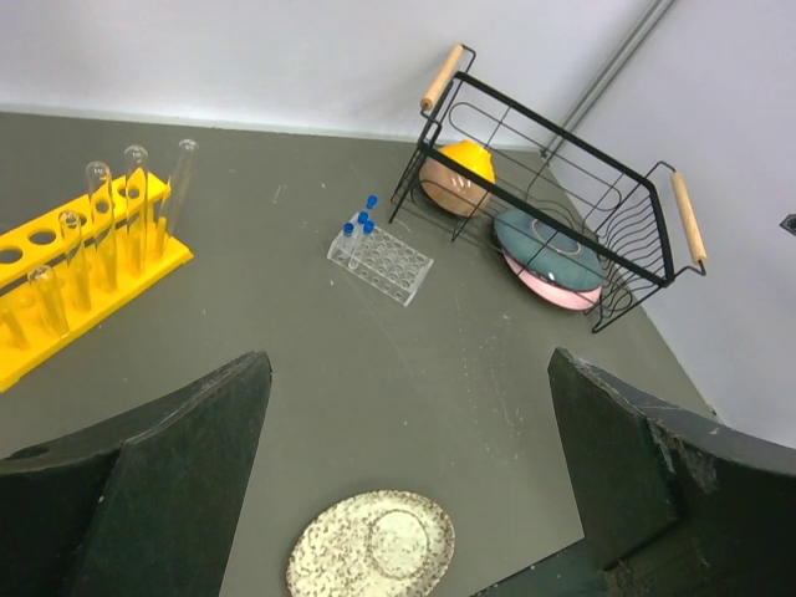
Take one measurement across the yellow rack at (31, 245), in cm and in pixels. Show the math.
True size ~ 11.3 cm
Edges: (26, 224), (96, 323)
Size in pixels = sqrt((96 - 26)**2 + (323 - 224)**2) = 121 px
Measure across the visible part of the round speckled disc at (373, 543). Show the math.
True size ~ 16.3 cm
Edges: (297, 543), (453, 543)
Size in pixels = 453 - 297 = 156 px
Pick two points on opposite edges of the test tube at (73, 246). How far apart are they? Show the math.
True size ~ 10.2 cm
Edges: (68, 210), (84, 309)
Size in pixels = sqrt((84 - 68)**2 + (309 - 210)**2) = 100 px
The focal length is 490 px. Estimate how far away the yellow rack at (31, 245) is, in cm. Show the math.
Depth = focal length * true size / size in pixels = 490 * 11.3 / 121 = 45.8 cm
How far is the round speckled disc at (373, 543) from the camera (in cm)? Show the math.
Depth = focal length * true size / size in pixels = 490 * 16.3 / 156 = 51.2 cm
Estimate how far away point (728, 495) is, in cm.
6.4
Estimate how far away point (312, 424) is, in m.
0.538
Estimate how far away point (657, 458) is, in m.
0.083
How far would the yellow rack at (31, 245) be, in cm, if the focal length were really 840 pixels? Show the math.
Depth = focal length * true size / size in pixels = 840 * 11.3 / 121 = 78.4 cm
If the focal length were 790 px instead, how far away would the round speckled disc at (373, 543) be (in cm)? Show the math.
Depth = focal length * true size / size in pixels = 790 * 16.3 / 156 = 82.5 cm
